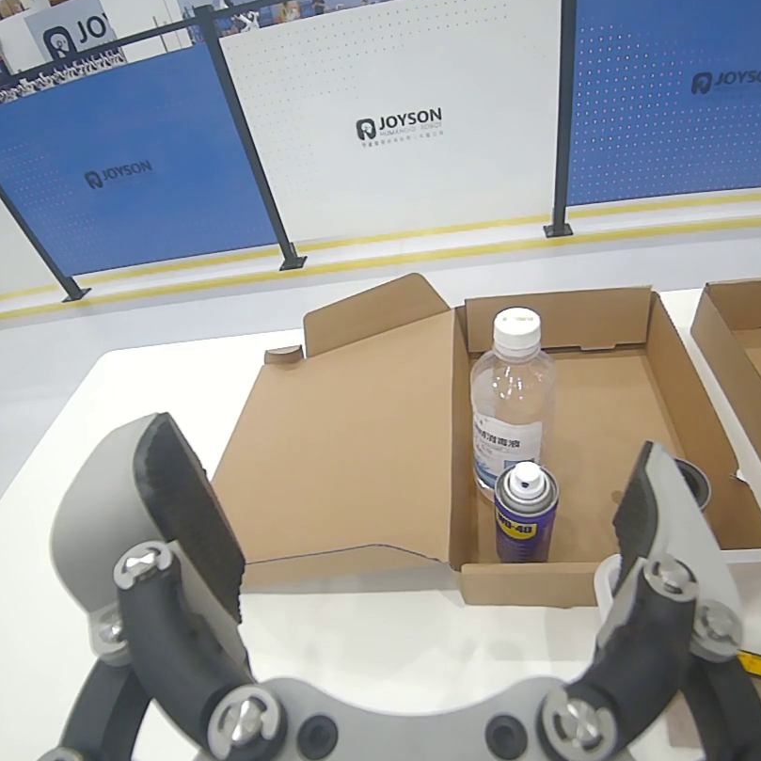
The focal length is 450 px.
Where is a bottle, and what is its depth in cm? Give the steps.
Pixel: (515, 377)
Edge pixels: (471, 403), (553, 403)
Span in pixels = 553 − 471 = 82 px
True span ≈ 5.7 cm
Distance = focal length × true span ÷ span in pixels = 450 × 5.7 ÷ 82 = 31.3 cm
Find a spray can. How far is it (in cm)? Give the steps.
Pixel: (527, 491)
Edge pixels: (495, 511), (555, 511)
Span in pixels = 555 − 495 = 60 px
True span ≈ 4.0 cm
Distance = focal length × true span ÷ span in pixels = 450 × 4.0 ÷ 60 = 30.0 cm
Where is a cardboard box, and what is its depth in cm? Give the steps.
Pixel: (342, 470)
Edge pixels: (236, 426), (733, 455)
Span in pixels = √((733 − 236)² + (455 − 426)²) = 498 px
True span ≈ 48.5 cm
Distance = focal length × true span ÷ span in pixels = 450 × 48.5 ÷ 498 = 43.8 cm
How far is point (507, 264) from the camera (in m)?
2.16
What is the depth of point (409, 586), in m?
0.37
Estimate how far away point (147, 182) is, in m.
2.30
